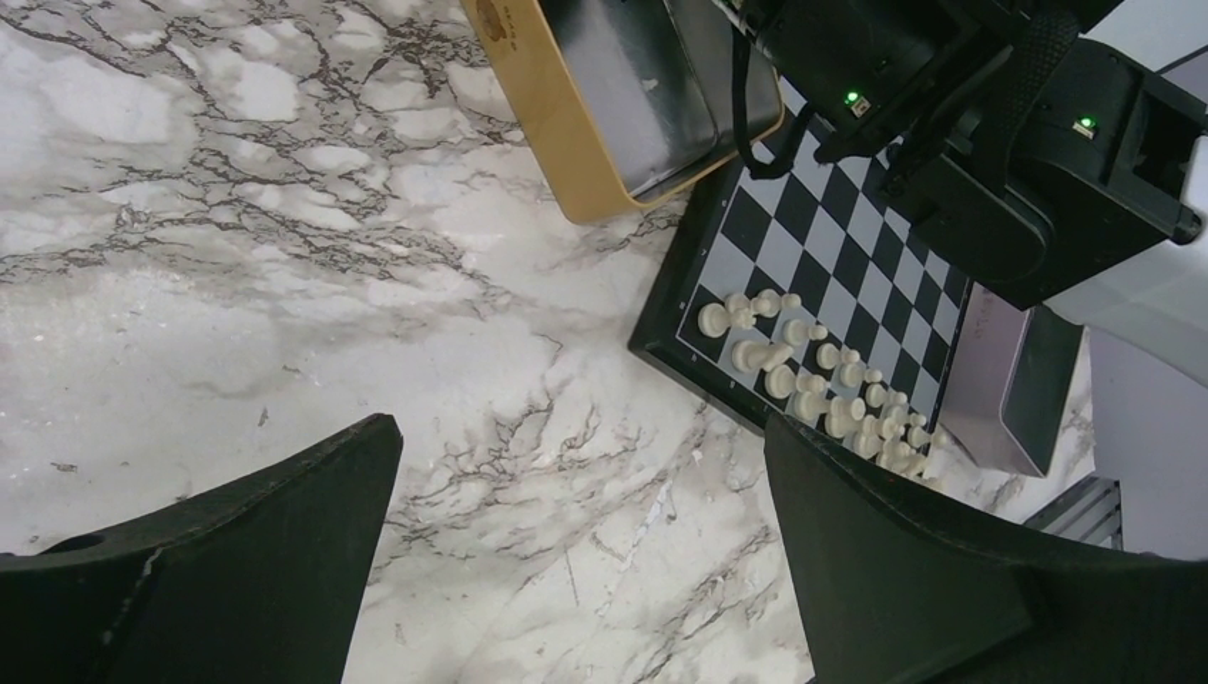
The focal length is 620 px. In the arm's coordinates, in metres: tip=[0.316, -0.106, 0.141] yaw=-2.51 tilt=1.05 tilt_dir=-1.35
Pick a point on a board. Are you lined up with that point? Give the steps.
Board: pixel (798, 234)
Spot straight below the gripper: (412, 406)
Error right in the picture ≈ 0.222 m
Error up in the picture ≈ 0.097 m
Picture right, in the arm's axes = (cos(yaw), sin(yaw)) = (cos(-2.51), sin(-2.51)) = (-0.807, -0.590)
Picture up, in the arm's axes = (-sin(yaw), cos(yaw)) = (0.590, -0.807)
Move = error right × picture right + error up × picture up = 0.222 × (-0.807, -0.590) + 0.097 × (0.590, -0.807) = (-0.122, -0.209) m
New position = tip + move = (0.316, -0.106) + (-0.122, -0.209) = (0.194, -0.315) m
Distance to move = √((-0.122)² + (-0.209)²) = 0.242 m
Lined up (within 0.02 m)? 0.242 ≥ 0.02, so no
